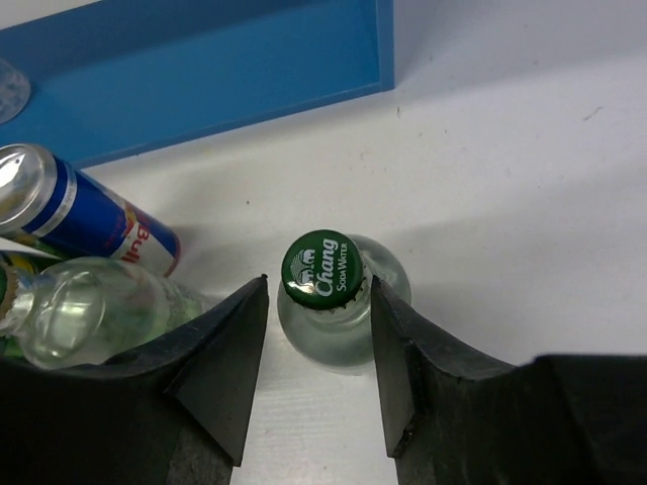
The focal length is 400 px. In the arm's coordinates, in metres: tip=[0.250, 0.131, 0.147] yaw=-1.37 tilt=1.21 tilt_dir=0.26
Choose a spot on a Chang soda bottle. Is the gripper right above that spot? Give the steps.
Chang soda bottle: at (329, 267)
Going straight down, the gripper lands at: (317, 289)
Gap right in the image ≈ 0.009 m
Gap up in the image ≈ 0.002 m
Image right, in the arm's axes = (cos(yaw), sin(yaw)) = (cos(-1.37), sin(-1.37)) = (0.199, -0.980)
Image up, in the arm's axes = (-sin(yaw), cos(yaw)) = (0.980, 0.199)
Move = gap right × image right + gap up × image up = 0.009 × (0.199, -0.980) + 0.002 × (0.980, 0.199) = (0.004, -0.008) m
Goal = tip + move = (0.250, 0.131) + (0.004, -0.008) = (0.254, 0.123) m
Distance to move = √(0.004² + (-0.008)²) = 0.009 m
Lined up (within 0.02 m)? 0.009 < 0.02, so yes
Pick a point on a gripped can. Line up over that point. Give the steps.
Gripped can: at (57, 211)
Going straight down, the gripper lands at: (317, 289)
Gap right in the image ≈ -0.148 m
Gap up in the image ≈ 0.051 m
Image right, in the arm's axes = (cos(yaw), sin(yaw)) = (cos(-1.37), sin(-1.37)) = (0.199, -0.980)
Image up, in the arm's axes = (-sin(yaw), cos(yaw)) = (0.980, 0.199)
Move = gap right × image right + gap up × image up = -0.148 × (0.199, -0.980) + 0.051 × (0.980, 0.199) = (0.021, 0.155) m
Goal = tip + move = (0.250, 0.131) + (0.021, 0.155) = (0.271, 0.286) m
Distance to move = √(0.021² + 0.155²) = 0.156 m
Lined up before the move (within 0.02 m)? 0.156 ≥ 0.02, so no
